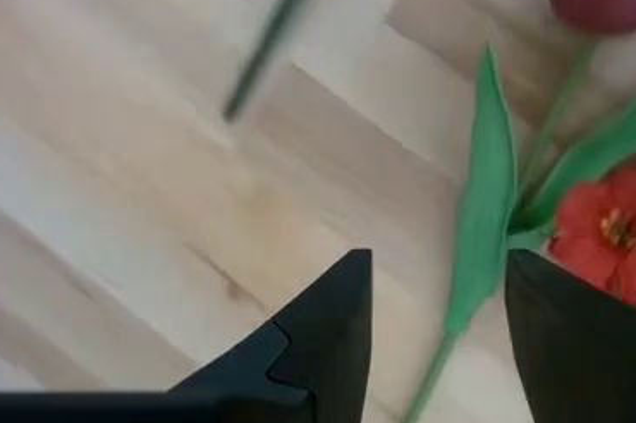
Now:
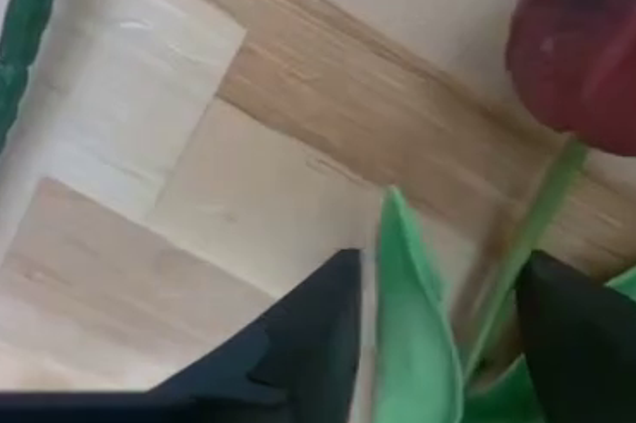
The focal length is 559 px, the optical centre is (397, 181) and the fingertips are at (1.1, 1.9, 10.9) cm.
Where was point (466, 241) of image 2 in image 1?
[521, 120]
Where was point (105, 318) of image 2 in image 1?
[311, 154]
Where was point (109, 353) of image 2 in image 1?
[311, 178]
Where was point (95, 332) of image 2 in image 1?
[305, 164]
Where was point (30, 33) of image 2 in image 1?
out of view
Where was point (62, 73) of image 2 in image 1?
[306, 9]
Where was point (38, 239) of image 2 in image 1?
[283, 99]
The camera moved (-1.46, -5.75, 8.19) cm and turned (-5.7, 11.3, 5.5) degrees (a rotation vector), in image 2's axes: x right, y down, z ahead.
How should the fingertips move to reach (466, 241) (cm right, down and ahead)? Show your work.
In image 1: (521, 120)
Lens distortion: small
Without the rotation = (521, 120) rotated by (5.7, -11.3, -5.5) degrees = (401, 59)
Disparity in y = 59 - 241 = -182 px
Pixels from centre = 59 - 181 = -122 px
Depth = (focal length · move down - pixels from centre · move ahead) / disparity = (559 · (-5.75) - (-122) · 8.19) / (-182) = (-3214.25 - (-999.18)) / (-182) = -2215.07 / (-182) = 12.2 cm
Right of the camera = (x - centre x) · depth / focal length = (466 - 397) · 12.2 / 559 = 1.5 cm
Down from the camera = (y - centre y) · depth / focal length = (241 - 181) · 12.2 / 559 = 1.3 cm
Offset = (right, down, depth) - fingertips = (1.5, 1.3, 12.2) - (1.1, 1.9, 10.9) = (0.4, -0.6, 1.3) cm
Between the fingers? maybe
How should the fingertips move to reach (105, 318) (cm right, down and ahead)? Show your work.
In image 1: (311, 154)
Lens distortion: small
Without the rotation = (311, 154) rotated by (5.7, -11.3, -5.5) degrees = (187, 109)
Disparity in y = 109 - 318 = -209 px
Pixels from centre = 109 - 181 = -72 px
Depth = (focal length · move down - pixels from centre · move ahead) / disparity = (559 · (-5.75) - (-72) · 8.19) / (-209) = (-3214.25 - (-589.68)) / (-209) = -2624.57 / (-209) = 12.6 cm
Right of the camera = (x - centre x) · depth / focal length = (105 - 397) · 12.6 / 559 = -6.6 cm
Down from the camera = (y - centre y) · depth / focal length = (318 - 181) · 12.6 / 559 = 3.1 cm
Offset = (right, down, depth) - fingertips = (-6.6, 3.1, 12.6) - (1.1, 1.9, 10.9) = (-7.7, 1.2, 1.7) cm
Between the fingers? no
